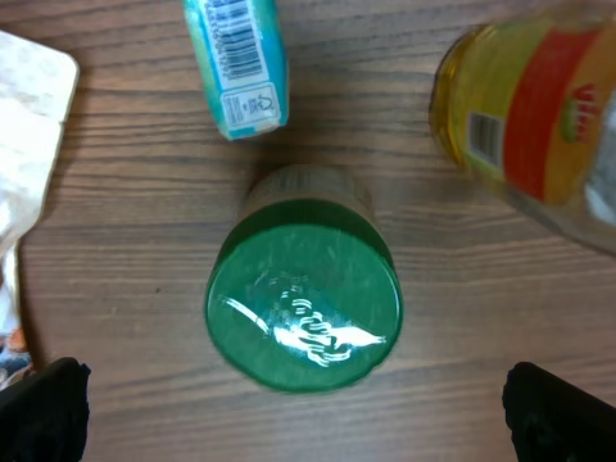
Operator: Is the yellow bottle less than 5 centimetres away from the gripper tips or not?
Robot: no
Operator: How far forward is the teal carton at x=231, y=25, measured from the fingertips along where the gripper points in cm? Round it. Don't use digits.
Robot: eight centimetres
Operator: Would moving the gripper 2 centimetres in its pointing direction leave it still before the lid?
Robot: yes
Operator: so is the teal carton left of the tool tip or what
Robot: yes
